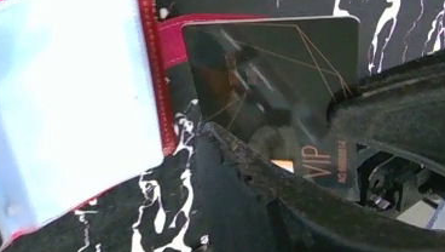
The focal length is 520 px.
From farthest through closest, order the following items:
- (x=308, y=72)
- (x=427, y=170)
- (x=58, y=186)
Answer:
(x=427, y=170) → (x=58, y=186) → (x=308, y=72)

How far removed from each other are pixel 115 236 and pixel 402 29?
0.23 metres

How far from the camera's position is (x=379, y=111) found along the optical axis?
0.18 m

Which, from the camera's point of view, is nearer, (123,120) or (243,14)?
(123,120)

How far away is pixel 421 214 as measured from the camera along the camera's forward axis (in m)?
0.50

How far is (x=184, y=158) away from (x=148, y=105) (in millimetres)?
59

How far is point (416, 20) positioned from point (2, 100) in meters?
0.29

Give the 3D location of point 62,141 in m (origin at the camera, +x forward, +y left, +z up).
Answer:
(0.193, 0.061, -0.007)

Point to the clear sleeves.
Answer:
(56, 75)

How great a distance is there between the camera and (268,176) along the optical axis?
106 mm

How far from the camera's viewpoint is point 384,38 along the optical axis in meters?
0.35

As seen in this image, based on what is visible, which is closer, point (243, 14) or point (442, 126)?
point (442, 126)

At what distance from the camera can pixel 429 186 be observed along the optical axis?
18.21 inches

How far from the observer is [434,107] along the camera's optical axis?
0.17 meters

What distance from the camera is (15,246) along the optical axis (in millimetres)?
214

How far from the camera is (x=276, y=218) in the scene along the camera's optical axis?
0.282ft

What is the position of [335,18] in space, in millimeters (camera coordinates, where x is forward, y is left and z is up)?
(164, -32, 32)
